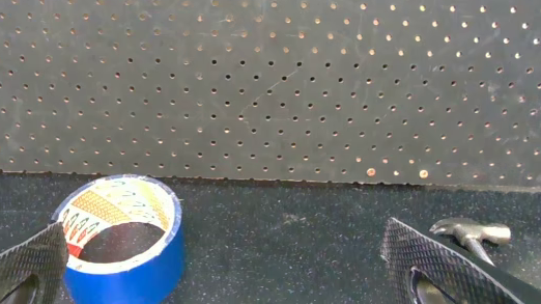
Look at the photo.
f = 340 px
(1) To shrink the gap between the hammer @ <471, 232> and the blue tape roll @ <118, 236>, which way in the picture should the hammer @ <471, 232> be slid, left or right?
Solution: left
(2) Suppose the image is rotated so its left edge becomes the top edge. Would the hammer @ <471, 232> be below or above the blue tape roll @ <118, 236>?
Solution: below
